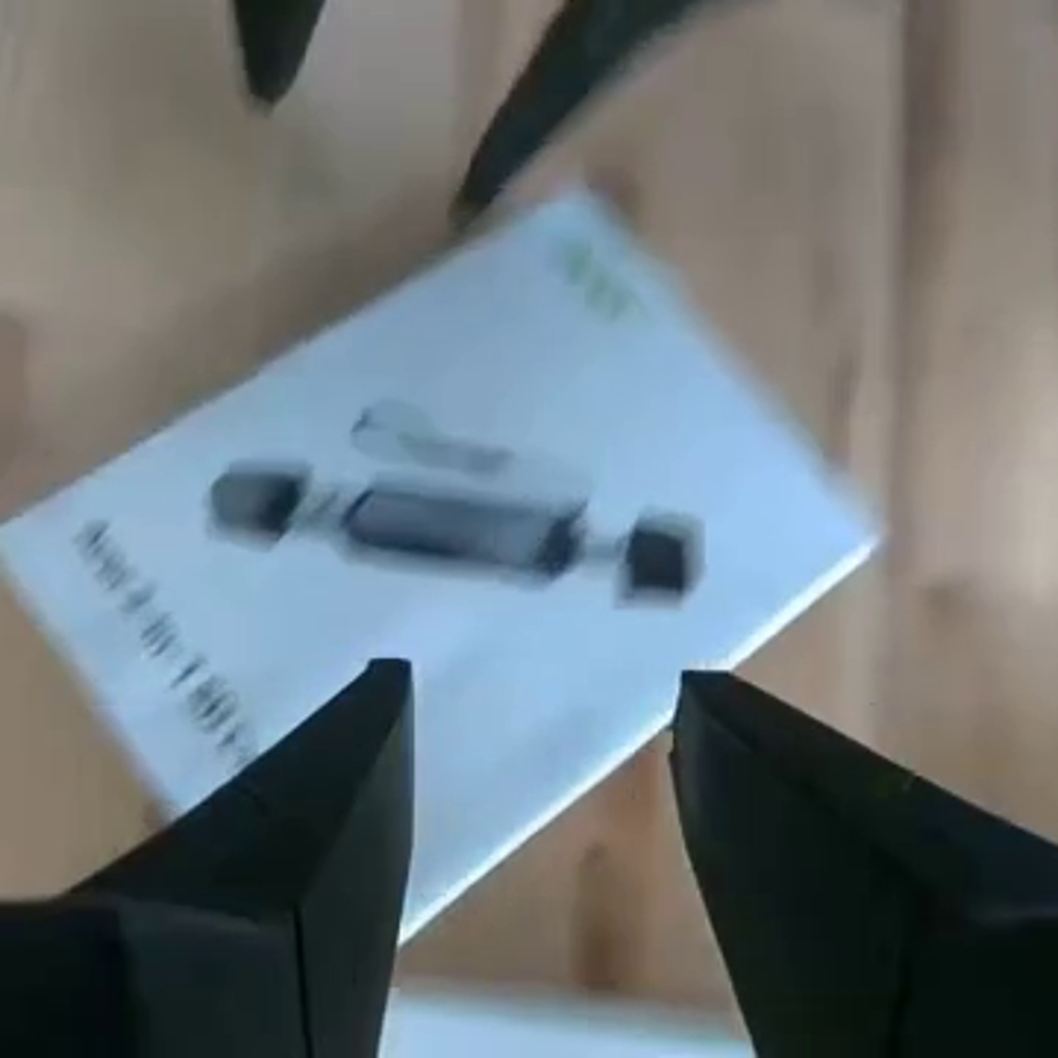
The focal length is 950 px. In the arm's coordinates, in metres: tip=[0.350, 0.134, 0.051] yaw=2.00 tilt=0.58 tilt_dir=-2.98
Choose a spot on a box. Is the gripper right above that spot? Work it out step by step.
Box: pixel (501, 495)
Spot straight below the gripper: (485, 699)
Error right in the image ≈ 0.003 m
Error up in the image ≈ 0.033 m
Image right, in the arm's axes = (cos(yaw), sin(yaw)) = (cos(2.00), sin(2.00)) = (-0.416, 0.909)
Image up, in the arm's axes = (-sin(yaw), cos(yaw)) = (-0.909, -0.416)
Move = error right × image right + error up × image up = 0.003 × (-0.416, 0.909) + 0.033 × (-0.909, -0.416) = (-0.031, -0.011) m
Goal = tip + move = (0.350, 0.134) + (-0.031, -0.011) = (0.319, 0.123) m
Length of the move = √((-0.031)² + (-0.011)²) = 0.033 m
Lined up (within 0.02 m)? 0.033 ≥ 0.02, so no
